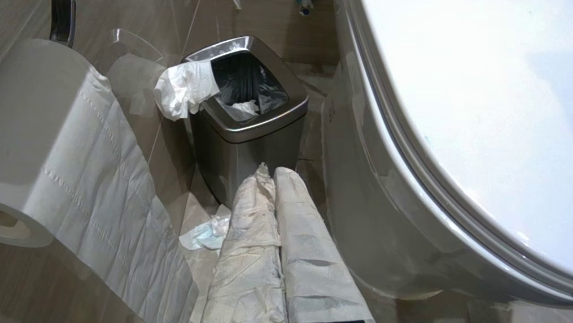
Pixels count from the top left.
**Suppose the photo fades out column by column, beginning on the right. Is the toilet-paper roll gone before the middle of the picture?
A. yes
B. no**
B. no

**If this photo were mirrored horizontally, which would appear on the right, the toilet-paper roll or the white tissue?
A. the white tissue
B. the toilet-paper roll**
B. the toilet-paper roll

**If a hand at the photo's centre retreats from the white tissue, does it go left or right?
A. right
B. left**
A. right

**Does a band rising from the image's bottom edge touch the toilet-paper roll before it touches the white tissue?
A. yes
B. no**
A. yes

